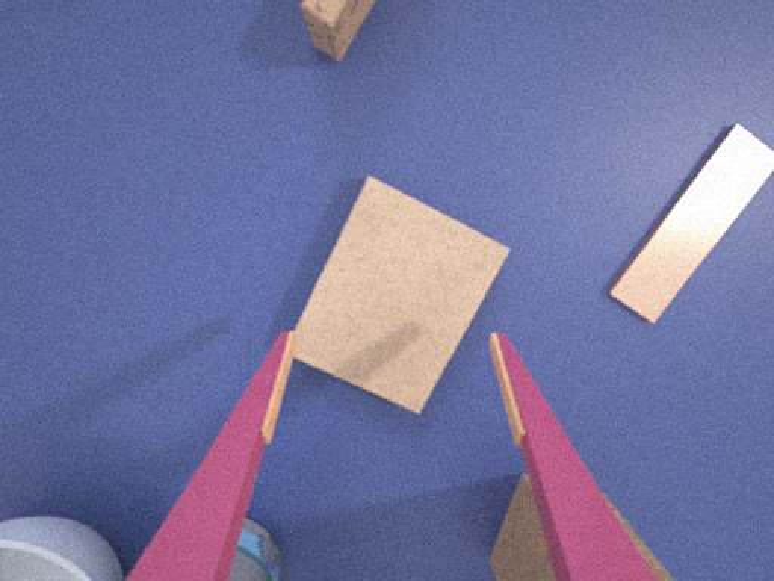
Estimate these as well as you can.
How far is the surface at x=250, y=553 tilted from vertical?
0°.
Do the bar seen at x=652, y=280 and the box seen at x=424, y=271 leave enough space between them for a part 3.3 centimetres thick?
Yep.
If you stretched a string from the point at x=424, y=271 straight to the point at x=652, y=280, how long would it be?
10.3 centimetres.
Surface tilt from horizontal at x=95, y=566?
80°.
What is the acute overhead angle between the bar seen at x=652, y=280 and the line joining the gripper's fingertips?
57°.
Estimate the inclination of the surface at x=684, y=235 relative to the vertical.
90°.
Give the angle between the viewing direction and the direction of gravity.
12°.
